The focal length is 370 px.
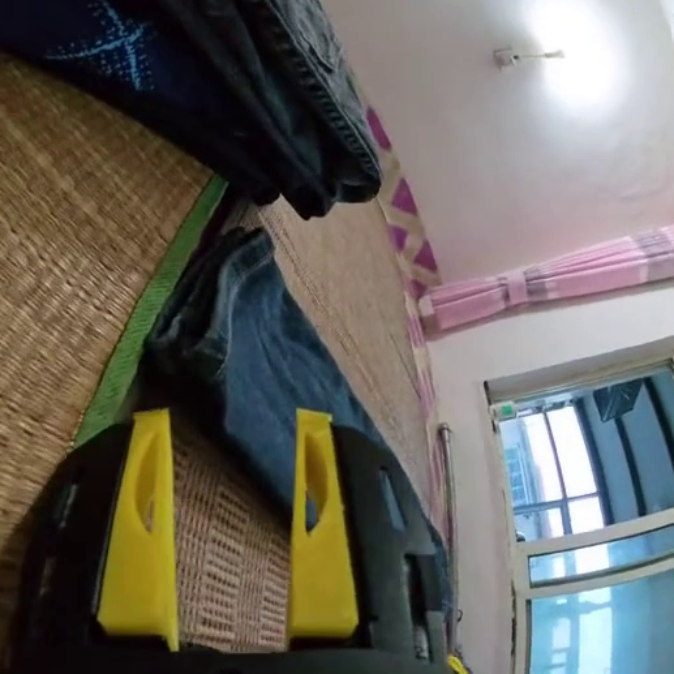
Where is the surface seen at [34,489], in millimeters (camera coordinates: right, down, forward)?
(-113, 55, 98)

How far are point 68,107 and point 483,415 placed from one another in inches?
88.48

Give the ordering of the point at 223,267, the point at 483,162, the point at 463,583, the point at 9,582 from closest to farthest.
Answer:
1. the point at 9,582
2. the point at 223,267
3. the point at 463,583
4. the point at 483,162

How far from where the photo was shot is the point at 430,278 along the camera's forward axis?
272.0 cm

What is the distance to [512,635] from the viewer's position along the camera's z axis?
130.5cm

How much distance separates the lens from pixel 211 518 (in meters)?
0.204

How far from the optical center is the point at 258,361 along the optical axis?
0.277 meters

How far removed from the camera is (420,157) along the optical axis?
2110mm

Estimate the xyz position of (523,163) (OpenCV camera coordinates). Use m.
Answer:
(1.197, -1.093, 2.085)

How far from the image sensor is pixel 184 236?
233 mm

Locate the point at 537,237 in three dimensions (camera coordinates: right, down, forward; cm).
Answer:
(141.3, -71.7, 240.0)

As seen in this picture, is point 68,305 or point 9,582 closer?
point 9,582

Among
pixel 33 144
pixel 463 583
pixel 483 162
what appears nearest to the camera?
pixel 33 144

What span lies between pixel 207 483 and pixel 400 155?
2285 millimetres

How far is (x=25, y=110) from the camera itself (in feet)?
0.424

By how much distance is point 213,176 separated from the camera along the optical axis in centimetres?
29.4

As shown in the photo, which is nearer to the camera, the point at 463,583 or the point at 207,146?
the point at 207,146

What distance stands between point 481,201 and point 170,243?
2459 millimetres

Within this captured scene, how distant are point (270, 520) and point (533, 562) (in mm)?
2029

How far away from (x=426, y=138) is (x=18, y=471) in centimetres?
238.6

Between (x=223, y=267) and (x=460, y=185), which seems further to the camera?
(x=460, y=185)

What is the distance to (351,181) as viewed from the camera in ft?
1.156

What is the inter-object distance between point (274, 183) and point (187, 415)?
0.821ft
